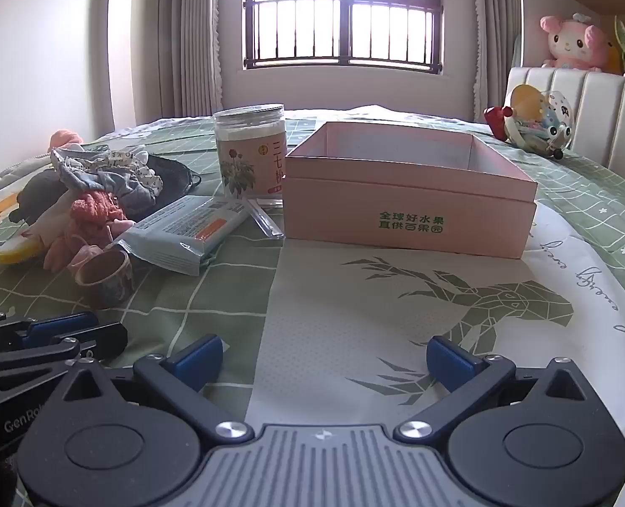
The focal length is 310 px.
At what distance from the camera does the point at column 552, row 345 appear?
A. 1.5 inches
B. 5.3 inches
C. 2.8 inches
B
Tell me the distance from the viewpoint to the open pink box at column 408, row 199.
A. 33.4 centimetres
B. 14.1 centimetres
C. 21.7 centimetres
C
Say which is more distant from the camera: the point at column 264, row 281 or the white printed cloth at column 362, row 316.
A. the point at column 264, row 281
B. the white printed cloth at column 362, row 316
A
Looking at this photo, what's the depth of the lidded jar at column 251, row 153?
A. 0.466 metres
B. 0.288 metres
B
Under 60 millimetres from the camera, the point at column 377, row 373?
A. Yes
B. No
B
